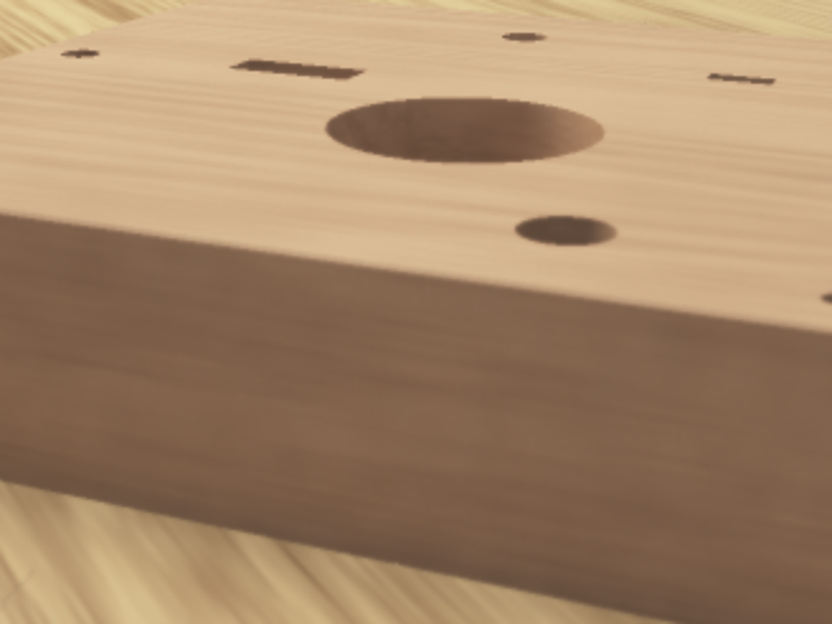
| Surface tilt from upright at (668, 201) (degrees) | 90 |
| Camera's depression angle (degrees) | 20 |
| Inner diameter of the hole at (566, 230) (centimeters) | 1.3 |
